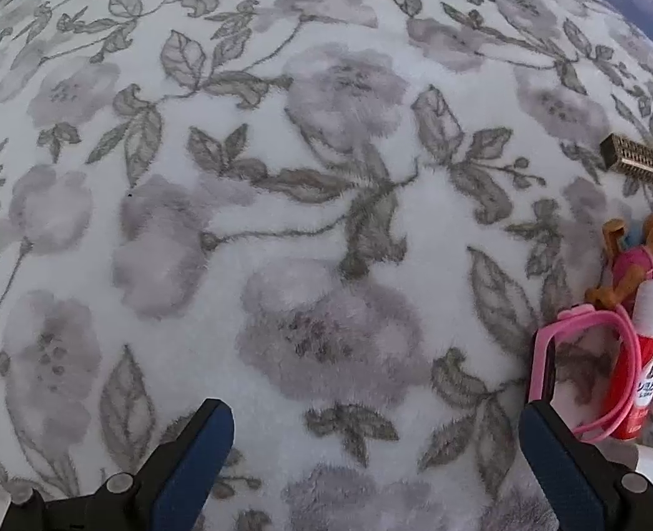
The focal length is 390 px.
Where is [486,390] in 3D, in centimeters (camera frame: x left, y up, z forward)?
(-6.7, -5.2, 14.5)

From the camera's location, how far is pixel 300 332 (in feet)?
0.49

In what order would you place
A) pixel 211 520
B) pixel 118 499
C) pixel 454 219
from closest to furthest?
pixel 118 499 < pixel 211 520 < pixel 454 219

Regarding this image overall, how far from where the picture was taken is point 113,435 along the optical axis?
13.3 cm

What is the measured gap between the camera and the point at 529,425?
9.3cm

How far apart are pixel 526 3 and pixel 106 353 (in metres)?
0.37

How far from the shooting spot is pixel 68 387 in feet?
0.45

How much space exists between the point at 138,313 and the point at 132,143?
8.7 centimetres

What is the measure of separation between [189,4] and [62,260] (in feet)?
0.60

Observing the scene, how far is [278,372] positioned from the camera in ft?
0.47

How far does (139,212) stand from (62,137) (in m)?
0.08

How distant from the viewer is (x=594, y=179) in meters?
0.18

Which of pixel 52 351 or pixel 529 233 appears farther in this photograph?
pixel 529 233

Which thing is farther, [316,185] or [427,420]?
[316,185]

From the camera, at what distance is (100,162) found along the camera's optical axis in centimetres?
16.8

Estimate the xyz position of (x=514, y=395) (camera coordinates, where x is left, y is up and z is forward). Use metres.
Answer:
(-0.081, -0.056, 0.145)

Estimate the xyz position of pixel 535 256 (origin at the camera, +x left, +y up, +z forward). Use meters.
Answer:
(-0.100, 0.006, 0.164)

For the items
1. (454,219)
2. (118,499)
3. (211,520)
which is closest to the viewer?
(118,499)

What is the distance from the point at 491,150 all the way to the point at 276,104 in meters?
0.11

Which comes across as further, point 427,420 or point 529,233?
point 529,233

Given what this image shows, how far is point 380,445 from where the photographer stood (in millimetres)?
138

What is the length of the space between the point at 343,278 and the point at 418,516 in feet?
0.34

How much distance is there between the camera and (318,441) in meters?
0.14
